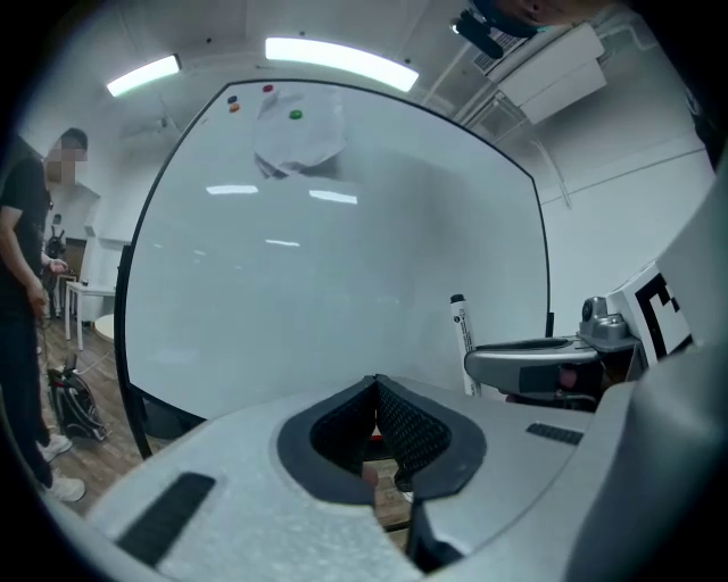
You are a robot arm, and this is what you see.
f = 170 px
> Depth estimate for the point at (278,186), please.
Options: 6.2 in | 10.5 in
10.5 in
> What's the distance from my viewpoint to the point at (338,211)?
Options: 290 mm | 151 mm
290 mm
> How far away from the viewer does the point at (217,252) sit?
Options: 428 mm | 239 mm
239 mm
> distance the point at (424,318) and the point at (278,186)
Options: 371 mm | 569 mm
371 mm
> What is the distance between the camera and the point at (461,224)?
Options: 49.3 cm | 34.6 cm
34.6 cm
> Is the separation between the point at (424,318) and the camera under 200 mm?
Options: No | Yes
No
